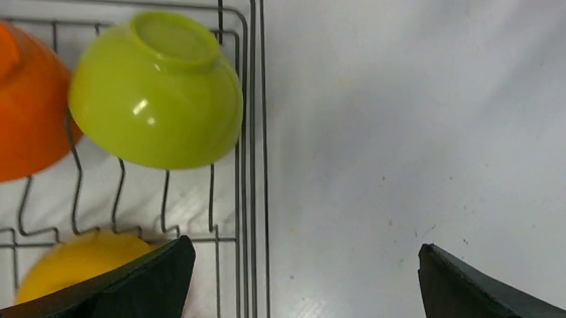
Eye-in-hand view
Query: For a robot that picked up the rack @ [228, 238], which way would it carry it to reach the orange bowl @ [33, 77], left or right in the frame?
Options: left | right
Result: left
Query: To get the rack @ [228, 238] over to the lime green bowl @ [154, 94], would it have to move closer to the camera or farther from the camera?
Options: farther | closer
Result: closer
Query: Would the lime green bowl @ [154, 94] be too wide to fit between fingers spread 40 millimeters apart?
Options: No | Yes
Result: Yes
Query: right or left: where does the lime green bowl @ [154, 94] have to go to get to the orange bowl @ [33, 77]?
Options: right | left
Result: left
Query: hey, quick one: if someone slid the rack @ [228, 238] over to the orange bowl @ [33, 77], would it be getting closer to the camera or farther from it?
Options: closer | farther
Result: closer
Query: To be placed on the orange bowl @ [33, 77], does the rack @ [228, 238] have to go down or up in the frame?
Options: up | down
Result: up
